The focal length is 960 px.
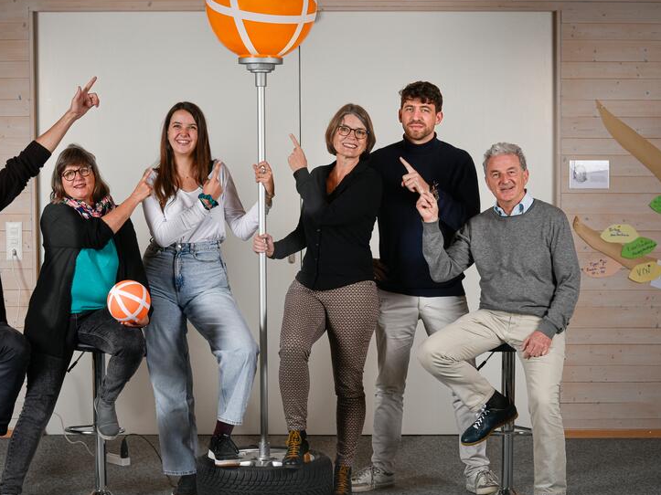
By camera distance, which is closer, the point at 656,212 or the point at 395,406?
the point at 395,406

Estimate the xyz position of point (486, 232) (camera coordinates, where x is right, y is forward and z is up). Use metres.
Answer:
(0.58, 3.57, 0.06)

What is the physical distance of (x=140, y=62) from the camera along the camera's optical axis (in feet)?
15.9

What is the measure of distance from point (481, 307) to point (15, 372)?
170cm

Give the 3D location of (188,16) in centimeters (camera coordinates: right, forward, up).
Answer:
(-72, 483, 117)

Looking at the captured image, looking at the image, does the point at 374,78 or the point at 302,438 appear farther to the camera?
the point at 374,78

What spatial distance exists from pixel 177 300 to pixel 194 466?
651 mm

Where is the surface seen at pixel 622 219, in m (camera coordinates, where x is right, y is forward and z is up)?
(1.46, 4.85, 0.14)

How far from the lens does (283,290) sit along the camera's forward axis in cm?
489

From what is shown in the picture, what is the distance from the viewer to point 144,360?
503 cm

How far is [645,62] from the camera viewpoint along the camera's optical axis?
4858 millimetres

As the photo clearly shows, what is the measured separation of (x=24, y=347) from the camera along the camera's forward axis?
335cm

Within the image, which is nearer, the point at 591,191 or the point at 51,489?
the point at 51,489

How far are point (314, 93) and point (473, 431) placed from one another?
6.91ft

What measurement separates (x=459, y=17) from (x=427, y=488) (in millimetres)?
2360

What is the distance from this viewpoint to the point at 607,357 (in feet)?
16.0

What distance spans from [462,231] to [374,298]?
426 mm

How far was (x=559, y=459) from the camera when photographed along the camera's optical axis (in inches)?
131

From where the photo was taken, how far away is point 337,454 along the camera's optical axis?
3.64 meters

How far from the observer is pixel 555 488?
10.9 ft

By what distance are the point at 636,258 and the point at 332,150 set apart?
198cm
